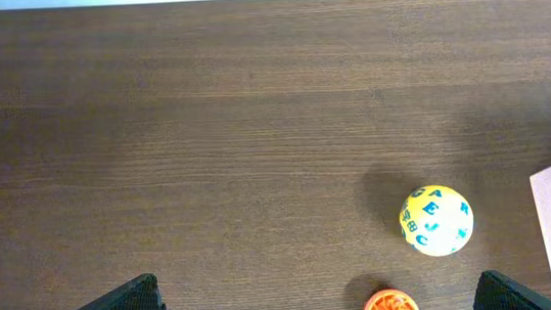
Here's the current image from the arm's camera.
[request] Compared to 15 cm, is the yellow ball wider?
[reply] no
